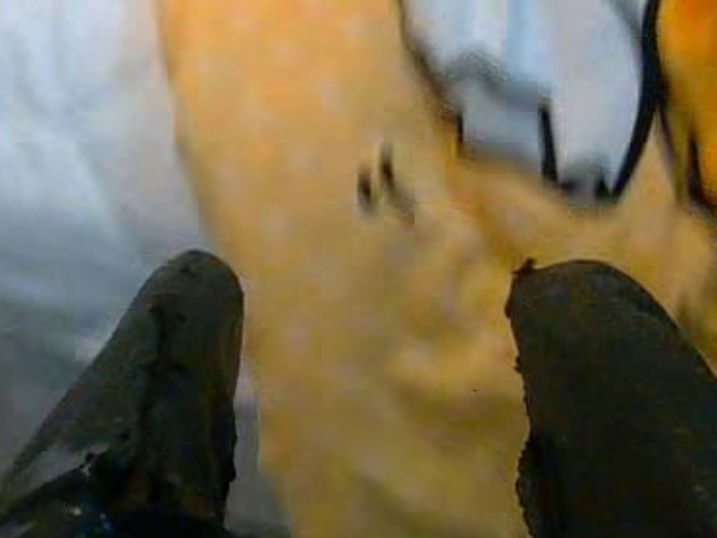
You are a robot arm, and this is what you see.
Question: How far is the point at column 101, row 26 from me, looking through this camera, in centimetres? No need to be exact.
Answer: Approx. 36 centimetres.

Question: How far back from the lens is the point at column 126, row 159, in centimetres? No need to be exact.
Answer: Approx. 35 centimetres.

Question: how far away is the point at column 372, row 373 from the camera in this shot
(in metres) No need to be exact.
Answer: Approx. 0.32 metres.

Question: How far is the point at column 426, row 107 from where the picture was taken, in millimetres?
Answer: Approx. 291 millimetres.

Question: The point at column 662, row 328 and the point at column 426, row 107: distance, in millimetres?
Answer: Approx. 222 millimetres.

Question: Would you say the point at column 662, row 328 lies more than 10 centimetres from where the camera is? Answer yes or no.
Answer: No.

